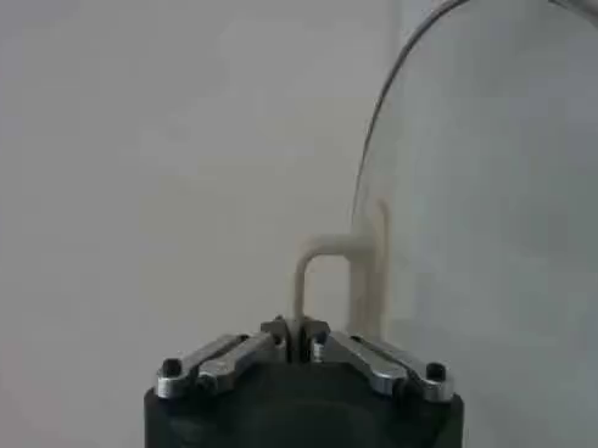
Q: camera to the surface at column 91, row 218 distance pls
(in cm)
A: Approximately 50.8 centimetres.
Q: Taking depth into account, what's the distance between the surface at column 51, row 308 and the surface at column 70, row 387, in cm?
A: Approximately 12.9 centimetres.
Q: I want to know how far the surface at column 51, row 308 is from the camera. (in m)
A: Maybe 0.535 metres.
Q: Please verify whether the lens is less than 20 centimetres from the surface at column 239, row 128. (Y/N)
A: N
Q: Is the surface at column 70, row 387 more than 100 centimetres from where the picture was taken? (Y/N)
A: N
